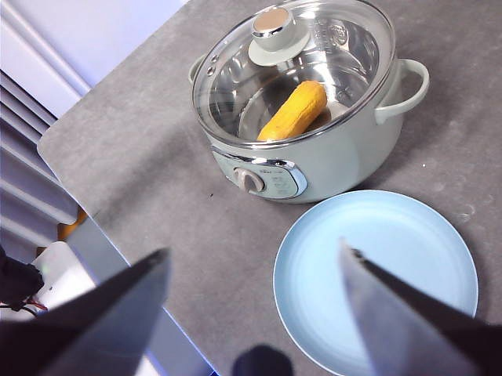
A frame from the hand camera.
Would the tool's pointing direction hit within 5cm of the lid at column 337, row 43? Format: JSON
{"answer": false}

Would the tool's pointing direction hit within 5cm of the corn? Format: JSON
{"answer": false}

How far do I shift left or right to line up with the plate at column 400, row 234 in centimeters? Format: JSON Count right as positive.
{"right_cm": 15.9}

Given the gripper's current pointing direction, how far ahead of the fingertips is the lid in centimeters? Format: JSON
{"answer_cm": 38.4}

